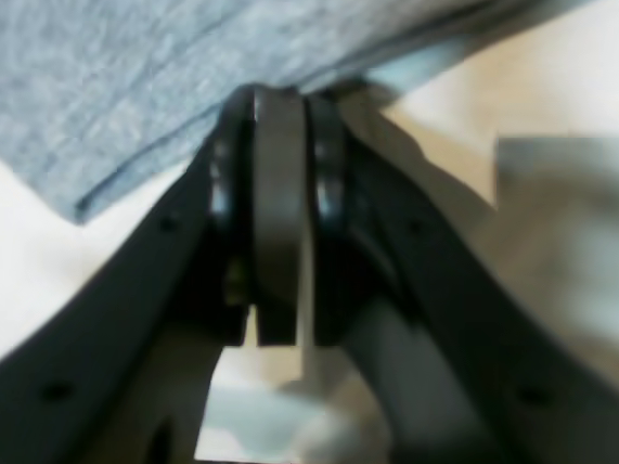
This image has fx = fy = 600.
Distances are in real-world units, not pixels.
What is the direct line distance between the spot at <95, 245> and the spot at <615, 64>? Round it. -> Roughly 12 cm.
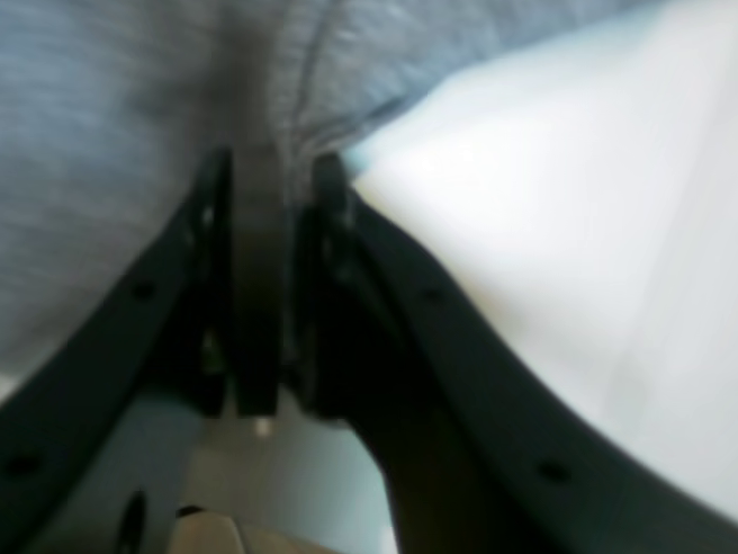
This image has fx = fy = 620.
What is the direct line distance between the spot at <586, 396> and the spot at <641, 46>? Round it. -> Roughly 9 cm.
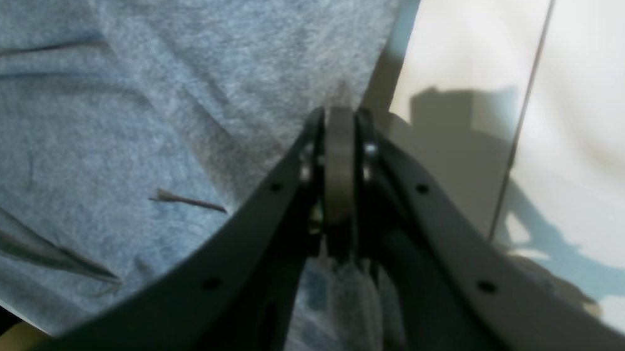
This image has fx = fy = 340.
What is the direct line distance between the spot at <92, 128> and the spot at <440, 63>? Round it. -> Roughly 19 cm.
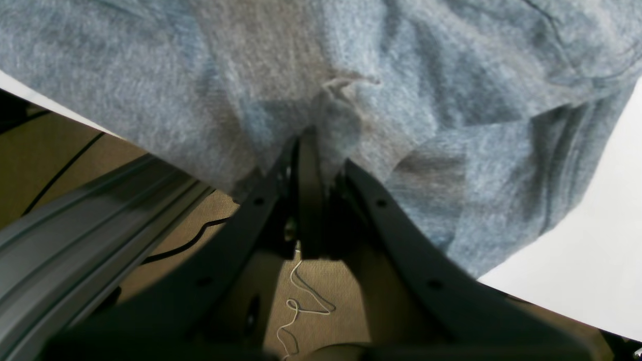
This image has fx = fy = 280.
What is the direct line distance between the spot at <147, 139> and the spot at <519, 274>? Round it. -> Roughly 25 cm.
